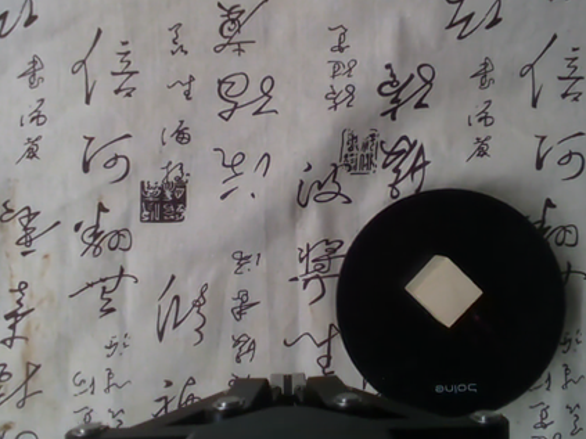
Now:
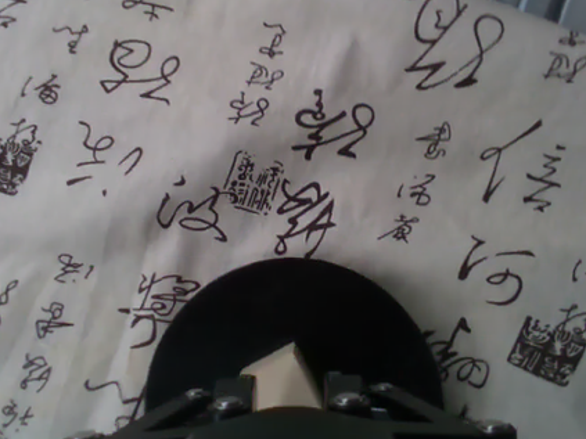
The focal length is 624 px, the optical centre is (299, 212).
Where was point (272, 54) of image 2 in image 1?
[342, 50]
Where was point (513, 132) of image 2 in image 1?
[538, 49]
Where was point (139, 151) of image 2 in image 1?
[267, 156]
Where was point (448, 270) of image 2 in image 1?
[527, 166]
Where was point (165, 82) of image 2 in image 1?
[268, 98]
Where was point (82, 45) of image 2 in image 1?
[194, 91]
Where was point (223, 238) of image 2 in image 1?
[349, 201]
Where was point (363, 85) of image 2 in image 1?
[418, 49]
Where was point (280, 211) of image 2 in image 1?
[384, 166]
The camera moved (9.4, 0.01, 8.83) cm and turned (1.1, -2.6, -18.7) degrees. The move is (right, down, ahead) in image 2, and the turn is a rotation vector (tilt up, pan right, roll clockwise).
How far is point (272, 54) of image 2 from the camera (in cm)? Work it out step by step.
Match in image 1: (342, 50)
Lens distortion: small
With the camera's turn undone = (342, 50) rotated by (-1.1, 2.6, 18.7) degrees = (418, 88)
Disparity in x = 418 - 272 = 146 px
Pixels from centre = 418 - 299 = 119 px
Depth = (focal length · move right - pixels from centre · move ahead) / disparity = (624 · 9.4 - 119 · 8.83) / 146 = (5865.6 - 1050.77) / 146 = 4814.83 / 146 = 33.0 cm
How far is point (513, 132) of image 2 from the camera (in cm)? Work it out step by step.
Match in image 1: (538, 49)
Lens distortion: small
With the camera's turn undone = (538, 49) rotated by (-1.1, 2.6, 18.7) degrees = (608, 149)
Disparity in x = 608 - 513 = 95 px
Pixels from centre = 608 - 299 = 309 px
Depth = (focal length · move right - pixels from centre · move ahead) / disparity = (624 · 9.4 - 309 · 8.83) / 95 = (5865.6 - 2728.47) / 95 = 3137.13 / 95 = 33.0 cm
